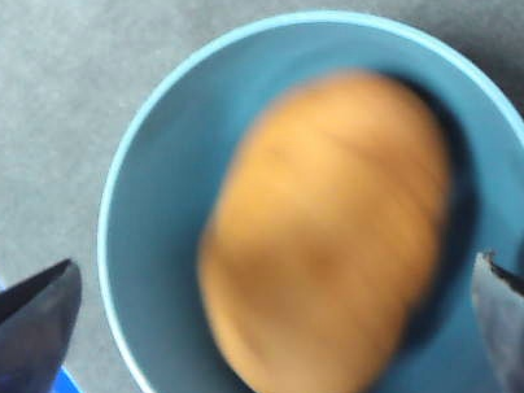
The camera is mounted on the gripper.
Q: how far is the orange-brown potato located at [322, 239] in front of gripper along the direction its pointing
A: about 1.7 cm
